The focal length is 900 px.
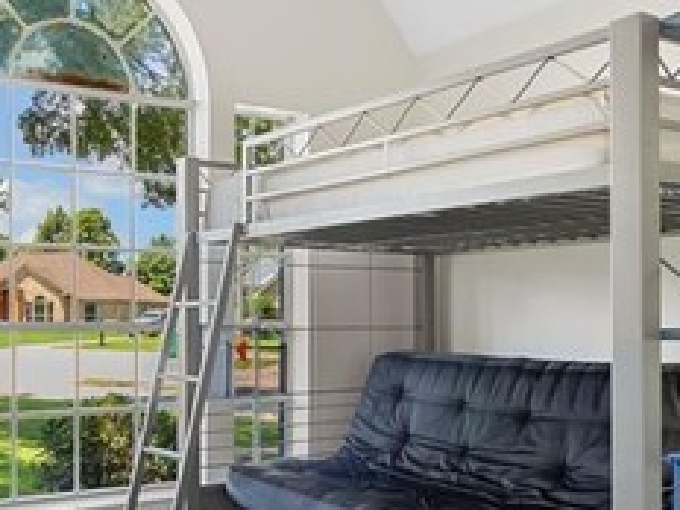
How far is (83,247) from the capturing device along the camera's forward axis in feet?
12.3

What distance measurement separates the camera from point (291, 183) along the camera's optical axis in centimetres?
335

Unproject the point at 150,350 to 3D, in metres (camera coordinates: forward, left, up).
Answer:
(3.93, 0.86, -0.43)

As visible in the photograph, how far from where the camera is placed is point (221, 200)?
380 cm

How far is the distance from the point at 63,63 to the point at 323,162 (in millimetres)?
1355

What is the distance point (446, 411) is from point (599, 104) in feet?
5.44

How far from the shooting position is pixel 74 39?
3.81m

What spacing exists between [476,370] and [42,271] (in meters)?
1.82

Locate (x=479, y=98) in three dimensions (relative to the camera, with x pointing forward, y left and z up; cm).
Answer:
(446, -61, 71)

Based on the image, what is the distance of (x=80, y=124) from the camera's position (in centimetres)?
381

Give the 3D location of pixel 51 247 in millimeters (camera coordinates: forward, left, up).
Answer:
(3654, 1221, 31)

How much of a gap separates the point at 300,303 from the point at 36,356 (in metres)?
1.33

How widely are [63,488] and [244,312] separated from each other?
3.89 feet

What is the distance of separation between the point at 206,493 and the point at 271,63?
78.9 inches

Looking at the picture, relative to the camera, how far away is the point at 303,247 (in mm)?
4004

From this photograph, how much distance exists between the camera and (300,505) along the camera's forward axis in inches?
131

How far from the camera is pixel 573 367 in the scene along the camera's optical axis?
352 cm

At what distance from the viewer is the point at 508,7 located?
4.33m
